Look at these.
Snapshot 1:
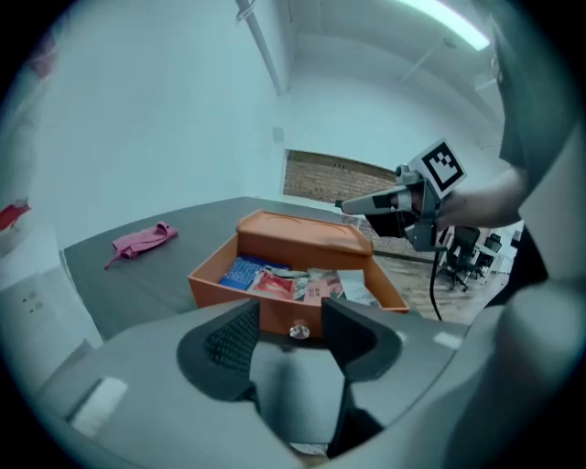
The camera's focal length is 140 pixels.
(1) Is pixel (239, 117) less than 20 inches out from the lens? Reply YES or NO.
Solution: NO
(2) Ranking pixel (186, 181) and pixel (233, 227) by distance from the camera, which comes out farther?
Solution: pixel (186, 181)
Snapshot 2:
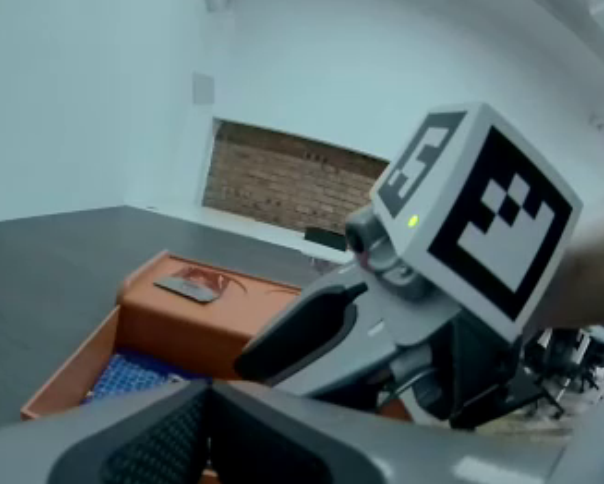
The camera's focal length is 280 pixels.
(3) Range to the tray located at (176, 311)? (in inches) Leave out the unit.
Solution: 7.7
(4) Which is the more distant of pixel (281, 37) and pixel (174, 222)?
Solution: pixel (281, 37)
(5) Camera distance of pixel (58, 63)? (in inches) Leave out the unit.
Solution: 16.5
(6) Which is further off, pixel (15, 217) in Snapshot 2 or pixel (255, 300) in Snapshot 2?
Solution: pixel (15, 217) in Snapshot 2
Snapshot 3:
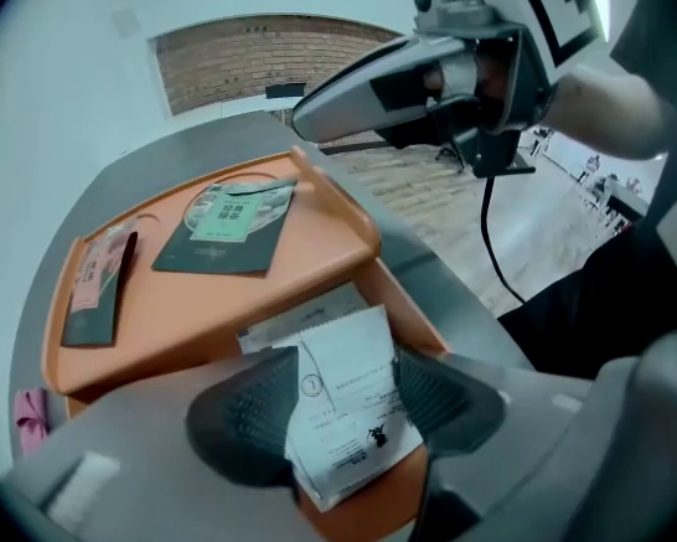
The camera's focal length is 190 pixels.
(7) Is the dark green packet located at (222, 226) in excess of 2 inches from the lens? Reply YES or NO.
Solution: YES
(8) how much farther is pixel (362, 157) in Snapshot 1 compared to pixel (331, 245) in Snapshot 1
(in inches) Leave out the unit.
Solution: 52.1
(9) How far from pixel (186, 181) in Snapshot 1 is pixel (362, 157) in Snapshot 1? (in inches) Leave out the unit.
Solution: 74.7
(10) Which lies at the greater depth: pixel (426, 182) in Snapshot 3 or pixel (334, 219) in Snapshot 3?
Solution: pixel (426, 182) in Snapshot 3
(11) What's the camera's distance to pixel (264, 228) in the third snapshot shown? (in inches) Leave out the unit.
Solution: 4.0
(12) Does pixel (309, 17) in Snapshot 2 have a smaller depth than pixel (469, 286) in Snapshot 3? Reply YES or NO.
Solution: NO
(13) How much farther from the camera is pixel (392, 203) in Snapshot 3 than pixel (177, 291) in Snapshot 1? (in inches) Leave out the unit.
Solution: 49.9
